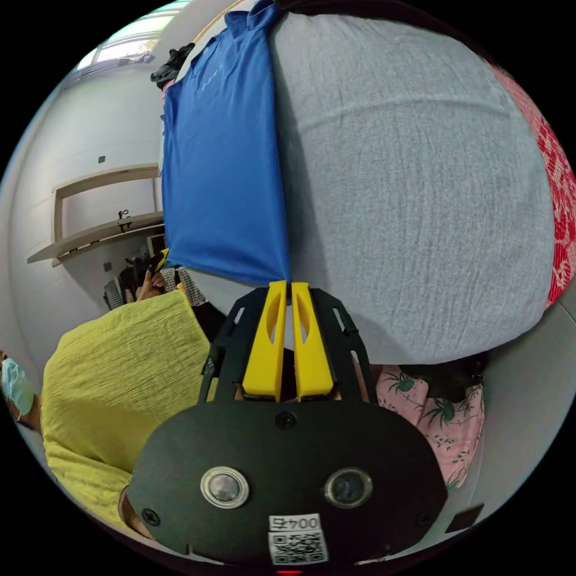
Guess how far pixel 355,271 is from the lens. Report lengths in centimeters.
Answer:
I'd say 16.1 cm.
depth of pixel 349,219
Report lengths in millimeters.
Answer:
Estimated at 148 mm.
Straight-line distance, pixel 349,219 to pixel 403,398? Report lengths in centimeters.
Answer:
Straight line: 70.0 cm.
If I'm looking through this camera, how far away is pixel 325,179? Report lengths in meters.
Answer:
Maybe 0.149 m.
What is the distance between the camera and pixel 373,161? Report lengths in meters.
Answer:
About 0.114 m.
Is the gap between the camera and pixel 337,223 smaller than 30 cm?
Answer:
Yes.
